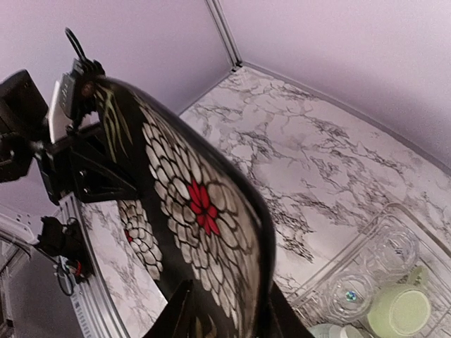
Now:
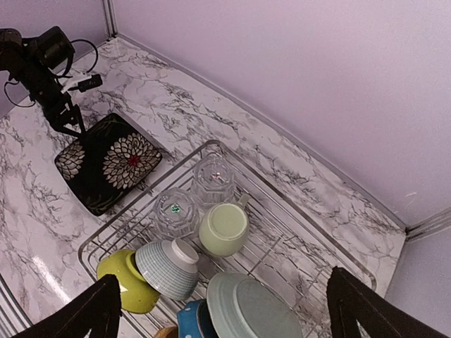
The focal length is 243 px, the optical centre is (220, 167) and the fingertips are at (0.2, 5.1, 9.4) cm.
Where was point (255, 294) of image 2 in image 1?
out of view
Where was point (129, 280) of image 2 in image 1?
out of view
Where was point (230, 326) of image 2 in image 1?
out of view
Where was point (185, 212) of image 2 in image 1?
[362, 299]
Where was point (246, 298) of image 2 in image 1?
out of view
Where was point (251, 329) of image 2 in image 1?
out of view
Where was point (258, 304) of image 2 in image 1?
out of view
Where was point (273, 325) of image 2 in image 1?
out of view
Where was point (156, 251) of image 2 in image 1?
out of view
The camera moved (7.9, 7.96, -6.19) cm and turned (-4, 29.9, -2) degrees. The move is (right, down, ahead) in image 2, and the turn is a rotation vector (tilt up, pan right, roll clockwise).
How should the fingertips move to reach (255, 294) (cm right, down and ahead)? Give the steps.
In image 1: out of view, so can't triangulate
Estimated depth ≈ 31.2 cm
Right of the camera ≈ 5.1 cm
Down from the camera ≈ 18.2 cm
From the fingertips = (right, down, depth) − fingertips = (5.1, 18.2, 31.2) − (0.2, 5.1, 9.4) = (4.9, 13.1, 21.8) cm
Between the fingers? no
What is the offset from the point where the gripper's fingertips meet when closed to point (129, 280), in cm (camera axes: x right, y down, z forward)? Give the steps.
In image 1: out of view, so can't triangulate
Estimated depth ≈ 29.4 cm
Right of the camera ≈ -12.5 cm
Down from the camera ≈ 15.6 cm
From the fingertips = (right, down, depth) − fingertips = (-12.5, 15.6, 29.4) − (0.2, 5.1, 9.4) = (-12.7, 10.5, 20.0) cm
Between the fingers? no
